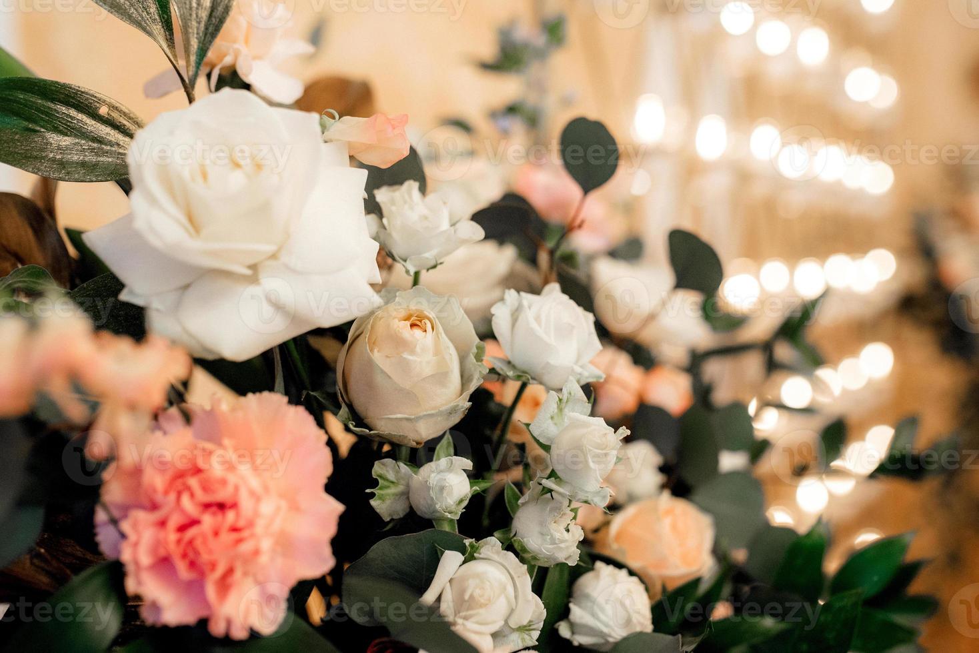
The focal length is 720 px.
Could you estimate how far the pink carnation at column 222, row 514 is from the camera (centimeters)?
It's roughly 18.9 centimeters from the lens.
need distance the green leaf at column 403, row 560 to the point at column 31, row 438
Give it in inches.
Somewhere around 4.4 inches.
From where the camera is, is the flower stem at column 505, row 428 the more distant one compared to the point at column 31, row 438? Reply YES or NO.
YES.
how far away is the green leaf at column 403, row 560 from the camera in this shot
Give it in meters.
Approximately 0.229 meters.
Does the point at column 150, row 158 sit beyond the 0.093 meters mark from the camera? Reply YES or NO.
YES.
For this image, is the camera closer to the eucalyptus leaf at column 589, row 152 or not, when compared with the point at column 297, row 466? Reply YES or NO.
NO.
